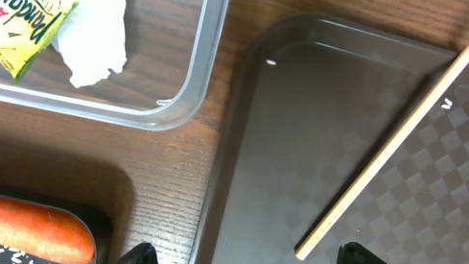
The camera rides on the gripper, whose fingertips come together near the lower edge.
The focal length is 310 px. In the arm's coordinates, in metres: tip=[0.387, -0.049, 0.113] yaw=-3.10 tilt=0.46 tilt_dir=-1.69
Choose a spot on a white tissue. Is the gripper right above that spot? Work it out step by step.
White tissue: pixel (88, 41)
Spot straight below the gripper: (234, 197)
Offset right in the picture ~ -0.089 m
Offset up in the picture ~ 0.096 m
Picture right, in the arm's axes = (cos(yaw), sin(yaw)) = (cos(-3.10), sin(-3.10)) = (-0.999, -0.042)
Picture up, in the arm's axes = (-sin(yaw), cos(yaw)) = (0.042, -0.999)
Move = offset right * picture right + offset up * picture up = -0.089 * (-0.999, -0.042) + 0.096 * (0.042, -0.999) = (0.093, -0.092) m
Target = tip + move = (0.387, -0.049) + (0.093, -0.092) = (0.480, -0.141) m
Length of the move = sqrt(0.093**2 + (-0.092)**2) = 0.131 m
Lined up (within 0.02 m)? 0.131 >= 0.02, so no
